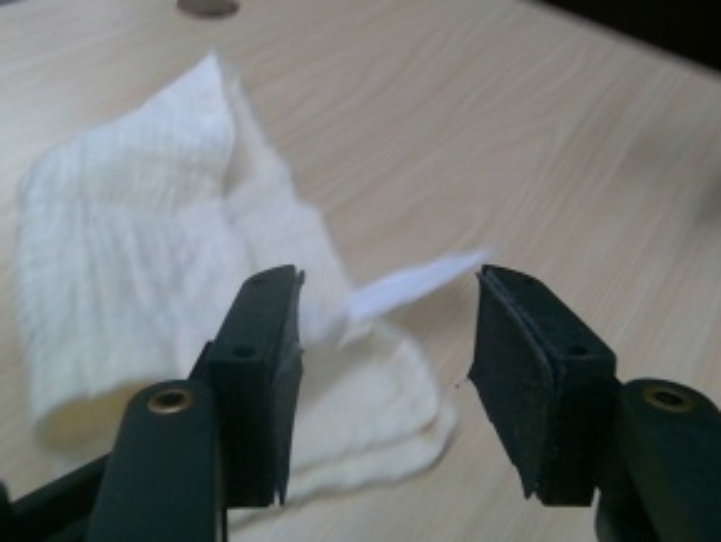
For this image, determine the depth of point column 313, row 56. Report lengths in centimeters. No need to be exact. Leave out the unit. 39
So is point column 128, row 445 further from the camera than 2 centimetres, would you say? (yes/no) yes
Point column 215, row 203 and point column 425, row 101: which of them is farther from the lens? point column 425, row 101
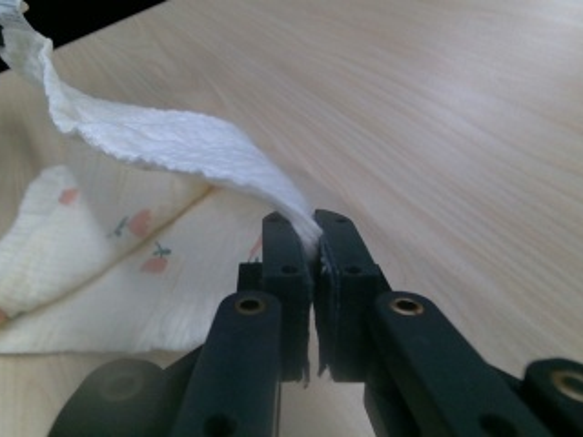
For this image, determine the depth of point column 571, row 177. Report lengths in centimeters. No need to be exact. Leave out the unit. 22
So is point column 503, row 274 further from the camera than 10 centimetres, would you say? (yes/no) yes
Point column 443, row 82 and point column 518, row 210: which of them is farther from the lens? point column 443, row 82
